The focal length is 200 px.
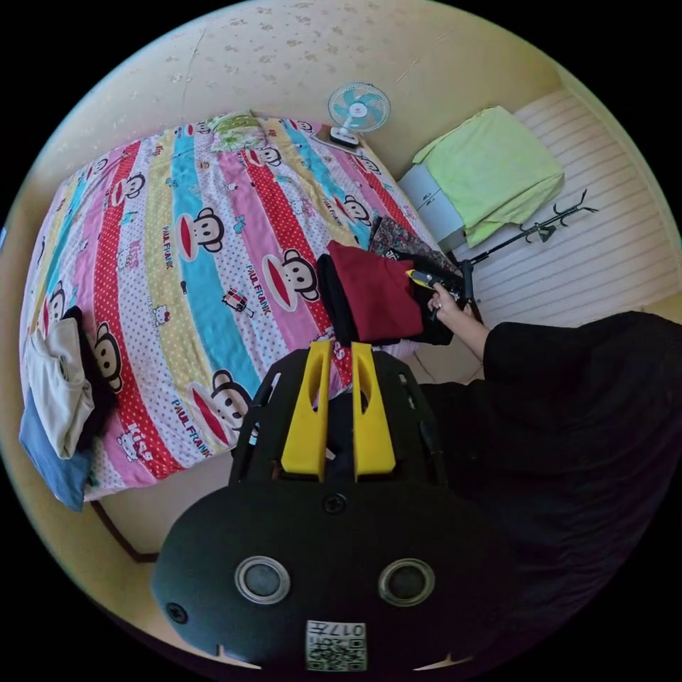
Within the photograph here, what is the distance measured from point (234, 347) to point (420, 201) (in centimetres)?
207.1

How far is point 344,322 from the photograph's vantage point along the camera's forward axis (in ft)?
1.861

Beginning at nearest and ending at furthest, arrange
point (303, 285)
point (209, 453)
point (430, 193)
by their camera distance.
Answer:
point (209, 453) < point (303, 285) < point (430, 193)

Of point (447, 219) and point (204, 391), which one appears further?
point (447, 219)

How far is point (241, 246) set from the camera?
52.6 cm

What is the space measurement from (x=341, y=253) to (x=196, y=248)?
45.5 cm

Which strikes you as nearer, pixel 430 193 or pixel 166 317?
pixel 166 317

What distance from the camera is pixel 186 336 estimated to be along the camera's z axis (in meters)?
0.413

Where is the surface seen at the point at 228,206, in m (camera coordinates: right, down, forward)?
(-0.403, -0.487, 0.516)

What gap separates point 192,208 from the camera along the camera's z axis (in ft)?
1.482

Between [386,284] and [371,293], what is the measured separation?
83 millimetres

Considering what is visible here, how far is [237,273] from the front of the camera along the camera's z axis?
1.680 ft

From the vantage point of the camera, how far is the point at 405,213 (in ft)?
2.971

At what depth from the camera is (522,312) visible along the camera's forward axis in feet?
5.270

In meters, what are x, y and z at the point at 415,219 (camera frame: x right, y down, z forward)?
(0.390, -0.709, 0.930)

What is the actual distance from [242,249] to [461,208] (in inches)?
70.15

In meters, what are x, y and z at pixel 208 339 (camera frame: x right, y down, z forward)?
(-0.349, -0.022, 0.441)

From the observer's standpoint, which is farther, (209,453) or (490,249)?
(490,249)

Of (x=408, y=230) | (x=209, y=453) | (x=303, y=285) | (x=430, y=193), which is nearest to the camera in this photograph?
(x=209, y=453)

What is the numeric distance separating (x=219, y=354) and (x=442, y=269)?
0.815 m

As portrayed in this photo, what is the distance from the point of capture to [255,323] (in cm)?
51.1

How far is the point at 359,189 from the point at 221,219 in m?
0.677

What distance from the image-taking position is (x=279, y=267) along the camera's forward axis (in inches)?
22.37
